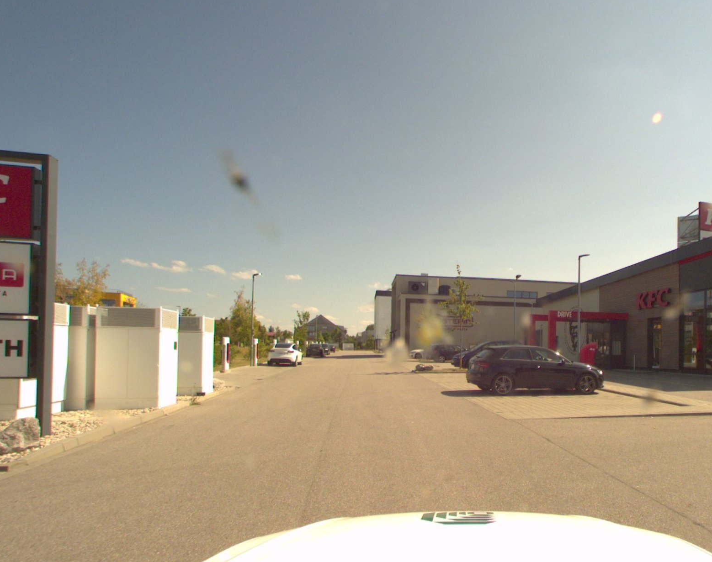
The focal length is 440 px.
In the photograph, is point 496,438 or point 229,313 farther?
point 229,313

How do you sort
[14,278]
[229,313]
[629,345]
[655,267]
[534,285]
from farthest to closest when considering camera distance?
[229,313]
[534,285]
[629,345]
[655,267]
[14,278]

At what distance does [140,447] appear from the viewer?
7.41 metres

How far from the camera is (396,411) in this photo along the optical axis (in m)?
9.53

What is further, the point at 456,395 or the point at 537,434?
the point at 456,395

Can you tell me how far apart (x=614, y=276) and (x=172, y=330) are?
24.9m

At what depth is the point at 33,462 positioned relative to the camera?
6.71 m

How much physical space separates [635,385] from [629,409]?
686cm

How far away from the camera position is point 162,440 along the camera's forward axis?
798 cm

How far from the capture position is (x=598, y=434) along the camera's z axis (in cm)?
624

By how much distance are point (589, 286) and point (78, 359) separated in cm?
2834

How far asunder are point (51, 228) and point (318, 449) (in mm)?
5373

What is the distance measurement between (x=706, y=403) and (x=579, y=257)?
13.0 m

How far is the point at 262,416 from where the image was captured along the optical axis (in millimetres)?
9927

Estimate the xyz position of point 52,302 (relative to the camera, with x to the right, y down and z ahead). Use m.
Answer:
(-4.52, 0.41, 8.06)

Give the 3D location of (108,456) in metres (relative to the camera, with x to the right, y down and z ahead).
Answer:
(-3.39, 2.49, 6.90)

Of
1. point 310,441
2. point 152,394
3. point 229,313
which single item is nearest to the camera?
point 310,441

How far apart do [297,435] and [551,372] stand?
7.72 metres

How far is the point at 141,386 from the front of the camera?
10.9m

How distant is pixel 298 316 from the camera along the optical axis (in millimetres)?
59568

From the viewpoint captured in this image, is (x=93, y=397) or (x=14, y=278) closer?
(x=14, y=278)

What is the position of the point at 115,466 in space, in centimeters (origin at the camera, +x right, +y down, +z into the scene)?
(-301, 241, 627)

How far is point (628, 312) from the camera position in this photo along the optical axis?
2425 centimetres
